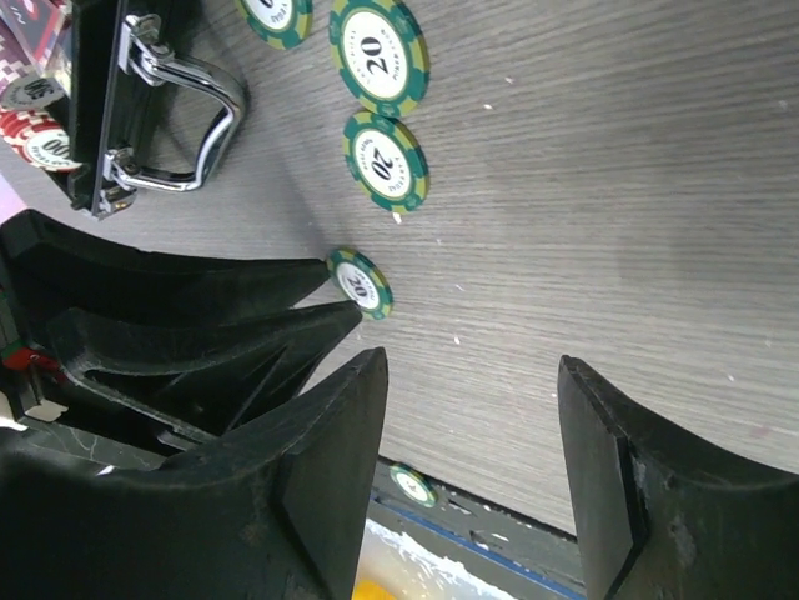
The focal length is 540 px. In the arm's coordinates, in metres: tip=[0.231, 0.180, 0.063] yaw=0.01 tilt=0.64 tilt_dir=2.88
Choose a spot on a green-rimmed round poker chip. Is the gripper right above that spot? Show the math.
Green-rimmed round poker chip: pixel (408, 480)
Where the gripper would land: (562, 268)
Error right in the picture ≈ -0.095 m
Error up in the picture ≈ -0.230 m
Picture right, in the arm's axes = (cos(yaw), sin(yaw)) = (cos(0.01), sin(0.01)) = (1.000, 0.010)
Picture up, in the arm's axes = (-sin(yaw), cos(yaw)) = (-0.010, 1.000)
Move = error right × picture right + error up × picture up = -0.095 × (1.000, 0.010) + (-0.230) × (-0.010, 1.000) = (-0.093, -0.231) m
Goal = tip + move = (0.231, 0.180) + (-0.093, -0.231) = (0.138, -0.051) m
Distance to move = √((-0.093)² + (-0.231)²) = 0.249 m
Lined up (within 0.02 m)? 0.249 ≥ 0.02, so no
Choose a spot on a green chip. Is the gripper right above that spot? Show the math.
Green chip: pixel (376, 34)
Where the gripper would land: (562, 268)
Error right in the picture ≈ -0.069 m
Error up in the picture ≈ 0.064 m
Picture right, in the arm's axes = (cos(yaw), sin(yaw)) = (cos(0.01), sin(0.01)) = (1.000, 0.010)
Picture up, in the arm's axes = (-sin(yaw), cos(yaw)) = (-0.010, 1.000)
Move = error right × picture right + error up × picture up = -0.069 × (1.000, 0.010) + 0.064 × (-0.010, 1.000) = (-0.070, 0.063) m
Goal = tip + move = (0.231, 0.180) + (-0.070, 0.063) = (0.161, 0.243) m
Distance to move = √((-0.070)² + 0.063²) = 0.094 m
Lined up (within 0.02 m)? 0.094 ≥ 0.02, so no
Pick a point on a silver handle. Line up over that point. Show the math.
Silver handle: pixel (147, 59)
Where the gripper would land: (562, 268)
Error right in the picture ≈ -0.158 m
Error up in the picture ≈ 0.049 m
Picture right, in the arm's axes = (cos(yaw), sin(yaw)) = (cos(0.01), sin(0.01)) = (1.000, 0.010)
Picture up, in the arm's axes = (-sin(yaw), cos(yaw)) = (-0.010, 1.000)
Move = error right × picture right + error up × picture up = -0.158 × (1.000, 0.010) + 0.049 × (-0.010, 1.000) = (-0.158, 0.047) m
Goal = tip + move = (0.231, 0.180) + (-0.158, 0.047) = (0.073, 0.227) m
Distance to move = √((-0.158)² + 0.047²) = 0.165 m
Lined up before the move (within 0.02 m)? 0.165 ≥ 0.02, so no
